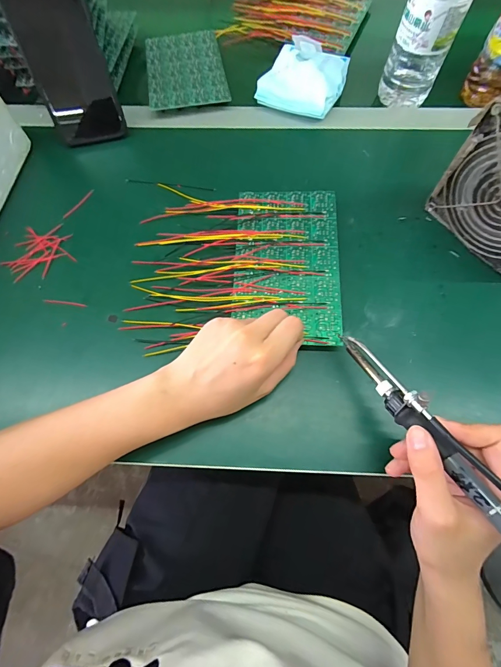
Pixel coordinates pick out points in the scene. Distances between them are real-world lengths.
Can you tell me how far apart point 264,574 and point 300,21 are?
74.1 cm

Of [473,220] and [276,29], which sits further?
[276,29]

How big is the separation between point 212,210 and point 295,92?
7.66 inches

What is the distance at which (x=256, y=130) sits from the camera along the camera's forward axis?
1.362 feet

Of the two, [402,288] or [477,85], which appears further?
[477,85]

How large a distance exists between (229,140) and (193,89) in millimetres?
94

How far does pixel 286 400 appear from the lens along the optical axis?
29.4 cm

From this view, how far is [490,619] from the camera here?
82.0 centimetres

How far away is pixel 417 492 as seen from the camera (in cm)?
21.5

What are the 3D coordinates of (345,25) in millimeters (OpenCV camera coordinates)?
(138, -449, 484)

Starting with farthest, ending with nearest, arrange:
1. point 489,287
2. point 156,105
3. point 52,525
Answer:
point 52,525, point 156,105, point 489,287

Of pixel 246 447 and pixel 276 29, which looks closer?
pixel 246 447

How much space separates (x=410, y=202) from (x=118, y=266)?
32.6cm

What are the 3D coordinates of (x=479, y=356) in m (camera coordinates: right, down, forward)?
(0.210, 0.021, 0.305)

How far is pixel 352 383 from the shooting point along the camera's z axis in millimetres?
321

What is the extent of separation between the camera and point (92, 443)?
240 mm

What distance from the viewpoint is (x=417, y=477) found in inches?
8.51

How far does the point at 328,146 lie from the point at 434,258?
7.34 inches

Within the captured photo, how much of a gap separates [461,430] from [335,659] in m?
0.24

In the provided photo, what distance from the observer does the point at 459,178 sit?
31.3 centimetres

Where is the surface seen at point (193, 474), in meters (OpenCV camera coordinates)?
(-0.062, 0.154, 0.361)

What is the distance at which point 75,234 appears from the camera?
366 mm

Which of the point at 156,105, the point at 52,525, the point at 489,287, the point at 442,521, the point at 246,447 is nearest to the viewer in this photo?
the point at 442,521
